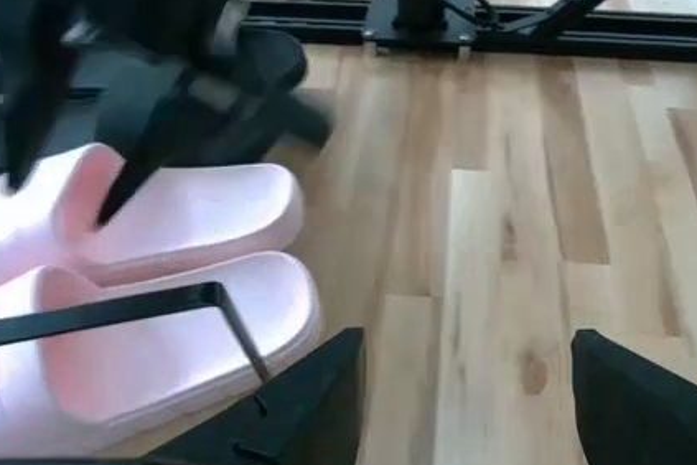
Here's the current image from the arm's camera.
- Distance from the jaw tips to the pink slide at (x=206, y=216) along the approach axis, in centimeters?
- Looks like 24.9 centimeters.
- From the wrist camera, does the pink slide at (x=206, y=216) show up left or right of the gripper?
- Pretty sure it's left.
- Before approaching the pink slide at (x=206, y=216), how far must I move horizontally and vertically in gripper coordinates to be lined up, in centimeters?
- It's 16.0 centimeters to the left and 3.7 centimeters down.
